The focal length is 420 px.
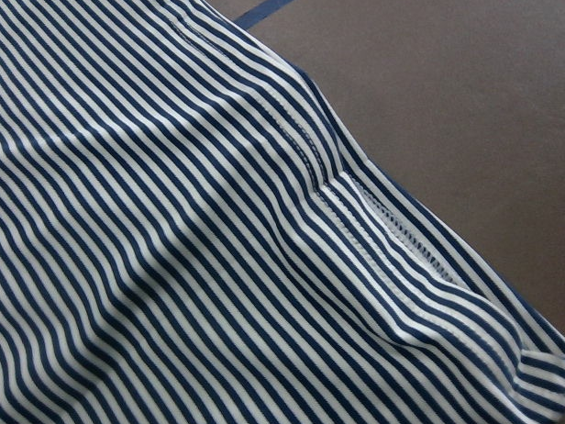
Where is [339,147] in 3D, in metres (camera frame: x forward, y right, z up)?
(0.197, 0.027, 0.030)

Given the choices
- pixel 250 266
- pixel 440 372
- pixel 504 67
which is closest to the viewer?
pixel 440 372

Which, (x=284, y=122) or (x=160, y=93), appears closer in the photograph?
(x=284, y=122)

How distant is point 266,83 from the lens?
20.3cm

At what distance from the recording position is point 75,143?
20.5cm

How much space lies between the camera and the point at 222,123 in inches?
7.90

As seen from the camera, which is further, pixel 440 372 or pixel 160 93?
pixel 160 93

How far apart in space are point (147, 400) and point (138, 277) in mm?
50

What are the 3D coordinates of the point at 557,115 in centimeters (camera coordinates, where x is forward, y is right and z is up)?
(19.8, 12.8, 4.5)

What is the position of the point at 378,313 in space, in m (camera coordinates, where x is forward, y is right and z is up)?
(0.166, 0.037, -0.040)

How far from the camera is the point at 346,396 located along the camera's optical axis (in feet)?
0.538

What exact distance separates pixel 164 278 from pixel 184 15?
0.479 feet

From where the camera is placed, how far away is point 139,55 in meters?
0.228

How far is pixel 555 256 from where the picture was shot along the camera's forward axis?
0.178m

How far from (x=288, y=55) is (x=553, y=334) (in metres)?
0.177

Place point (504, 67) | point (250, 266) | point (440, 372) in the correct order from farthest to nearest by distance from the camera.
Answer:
1. point (504, 67)
2. point (250, 266)
3. point (440, 372)

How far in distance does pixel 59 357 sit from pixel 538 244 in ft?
0.680

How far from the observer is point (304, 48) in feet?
0.739

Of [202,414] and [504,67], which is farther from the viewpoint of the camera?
[504,67]

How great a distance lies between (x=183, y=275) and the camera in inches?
7.26

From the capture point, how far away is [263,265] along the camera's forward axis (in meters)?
0.185

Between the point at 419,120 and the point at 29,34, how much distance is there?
22.1 centimetres
